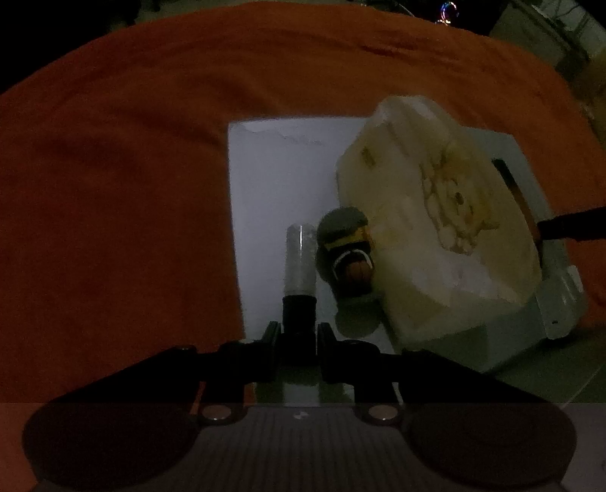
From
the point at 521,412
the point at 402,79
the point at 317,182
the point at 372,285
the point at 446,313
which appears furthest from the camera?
the point at 402,79

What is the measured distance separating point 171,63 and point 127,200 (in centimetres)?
23.5

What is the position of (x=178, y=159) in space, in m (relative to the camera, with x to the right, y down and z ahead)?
(-0.124, -0.088, 0.254)

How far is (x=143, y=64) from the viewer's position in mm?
313

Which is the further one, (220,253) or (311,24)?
(311,24)

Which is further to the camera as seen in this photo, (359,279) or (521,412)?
(359,279)

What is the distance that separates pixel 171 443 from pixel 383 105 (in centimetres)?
19.2

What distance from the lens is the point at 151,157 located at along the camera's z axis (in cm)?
25.4

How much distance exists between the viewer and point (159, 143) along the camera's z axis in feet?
0.854

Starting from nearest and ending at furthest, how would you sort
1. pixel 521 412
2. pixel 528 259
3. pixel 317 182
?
pixel 521 412 < pixel 528 259 < pixel 317 182

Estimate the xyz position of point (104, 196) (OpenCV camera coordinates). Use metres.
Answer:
(-0.204, -0.054, 0.234)

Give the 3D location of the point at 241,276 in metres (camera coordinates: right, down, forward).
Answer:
(-0.041, 0.020, 0.185)

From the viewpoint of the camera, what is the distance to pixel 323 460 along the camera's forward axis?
4.2cm

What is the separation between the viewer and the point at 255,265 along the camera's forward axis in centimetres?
18.9

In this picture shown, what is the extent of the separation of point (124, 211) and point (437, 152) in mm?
264

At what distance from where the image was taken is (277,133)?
0.232 meters

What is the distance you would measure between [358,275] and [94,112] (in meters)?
0.397

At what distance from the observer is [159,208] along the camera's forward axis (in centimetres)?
23.4

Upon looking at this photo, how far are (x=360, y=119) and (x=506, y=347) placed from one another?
24.5cm

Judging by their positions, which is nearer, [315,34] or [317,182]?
[317,182]

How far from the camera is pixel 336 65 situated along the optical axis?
0.330 m

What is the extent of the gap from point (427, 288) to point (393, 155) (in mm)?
81

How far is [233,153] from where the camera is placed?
22.1 centimetres
